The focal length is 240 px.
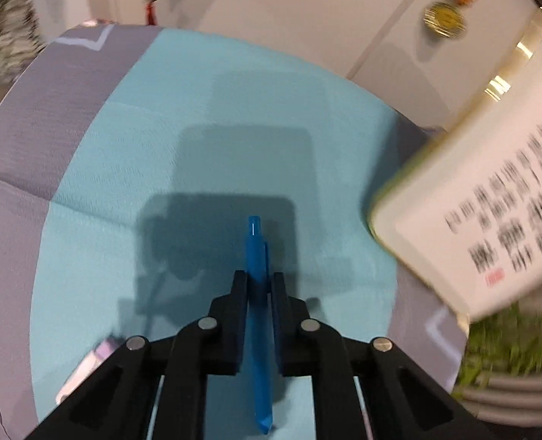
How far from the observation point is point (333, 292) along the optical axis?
0.145 meters

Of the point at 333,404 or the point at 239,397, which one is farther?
the point at 239,397

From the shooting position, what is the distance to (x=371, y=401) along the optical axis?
0.050 metres

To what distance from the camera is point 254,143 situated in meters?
0.153

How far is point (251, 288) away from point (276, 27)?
1.386ft

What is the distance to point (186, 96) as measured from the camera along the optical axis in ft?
0.488

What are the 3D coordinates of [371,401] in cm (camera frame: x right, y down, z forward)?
(3.1, 5.5, 5.1)

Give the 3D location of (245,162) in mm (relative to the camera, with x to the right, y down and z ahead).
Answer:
(-17, -37, 148)

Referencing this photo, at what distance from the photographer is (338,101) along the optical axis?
0.608 feet

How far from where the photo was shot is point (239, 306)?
92 mm

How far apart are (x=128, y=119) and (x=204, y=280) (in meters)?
0.124

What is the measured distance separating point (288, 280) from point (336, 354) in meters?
0.078

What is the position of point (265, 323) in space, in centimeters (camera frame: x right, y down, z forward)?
(-0.2, 5.5, 11.5)

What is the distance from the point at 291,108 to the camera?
169 millimetres

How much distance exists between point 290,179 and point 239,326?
0.102m

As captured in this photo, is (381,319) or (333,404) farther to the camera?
(381,319)

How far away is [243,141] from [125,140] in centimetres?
8.2

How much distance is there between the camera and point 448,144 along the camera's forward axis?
0.098 metres

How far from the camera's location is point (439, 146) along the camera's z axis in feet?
0.334

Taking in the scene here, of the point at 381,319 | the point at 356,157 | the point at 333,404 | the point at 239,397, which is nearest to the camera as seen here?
the point at 333,404

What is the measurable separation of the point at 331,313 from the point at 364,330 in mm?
33

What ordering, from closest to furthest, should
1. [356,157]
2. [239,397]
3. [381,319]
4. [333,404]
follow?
[333,404]
[239,397]
[381,319]
[356,157]
